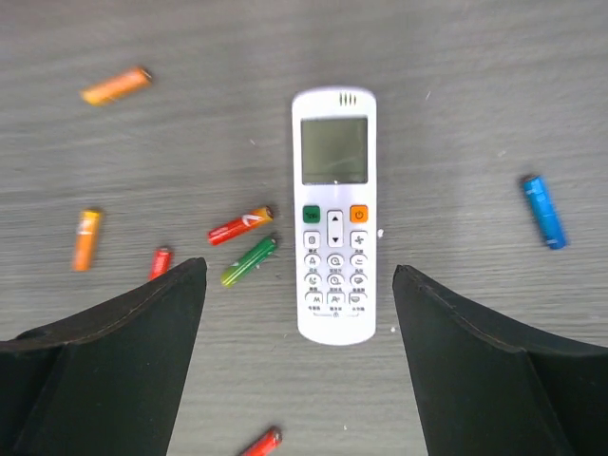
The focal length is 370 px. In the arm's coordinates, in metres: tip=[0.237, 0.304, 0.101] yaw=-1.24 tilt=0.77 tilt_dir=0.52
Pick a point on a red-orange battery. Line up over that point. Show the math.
Red-orange battery: at (258, 218)
Spot straight below the gripper: (320, 246)
Gap right in the image ≈ -0.038 m
Gap up in the image ≈ 0.014 m
Image right, in the arm's axes = (cos(yaw), sin(yaw)) = (cos(-1.24), sin(-1.24)) = (0.325, -0.946)
Image up, in the arm's axes = (-sin(yaw), cos(yaw)) = (0.946, 0.325)
Move = gap right × image right + gap up × image up = -0.038 × (0.325, -0.946) + 0.014 × (0.946, 0.325) = (0.001, 0.040) m
Goal = tip + move = (0.237, 0.304) + (0.001, 0.040) = (0.238, 0.344) m
Length of the move = √(0.001² + 0.040²) = 0.040 m
Lined up before the move (within 0.02 m)? 0.040 ≥ 0.02, so no
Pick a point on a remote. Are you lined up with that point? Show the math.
Remote: at (334, 118)
Spot straight below the gripper: (320, 246)
Gap right in the image ≈ 0.007 m
Gap up in the image ≈ 0.070 m
Image right, in the arm's axes = (cos(yaw), sin(yaw)) = (cos(-1.24), sin(-1.24)) = (0.325, -0.946)
Image up, in the arm's axes = (-sin(yaw), cos(yaw)) = (0.946, 0.325)
Move = gap right × image right + gap up × image up = 0.007 × (0.325, -0.946) + 0.070 × (0.946, 0.325) = (0.068, 0.016) m
Goal = tip + move = (0.237, 0.304) + (0.068, 0.016) = (0.305, 0.320) m
Length of the move = √(0.068² + 0.016²) = 0.070 m
Lined up (within 0.02 m)? 0.070 ≥ 0.02, so no
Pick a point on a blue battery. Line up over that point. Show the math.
Blue battery: at (537, 192)
Spot straight below the gripper: (320, 246)
Gap right in the image ≈ 0.118 m
Gap up in the image ≈ 0.032 m
Image right, in the arm's axes = (cos(yaw), sin(yaw)) = (cos(-1.24), sin(-1.24)) = (0.325, -0.946)
Image up, in the arm's axes = (-sin(yaw), cos(yaw)) = (0.946, 0.325)
Move = gap right × image right + gap up × image up = 0.118 × (0.325, -0.946) + 0.032 × (0.946, 0.325) = (0.069, -0.101) m
Goal = tip + move = (0.237, 0.304) + (0.069, -0.101) = (0.306, 0.203) m
Length of the move = √(0.069² + (-0.101)²) = 0.122 m
Lined up before the move (within 0.02 m)? 0.122 ≥ 0.02, so no
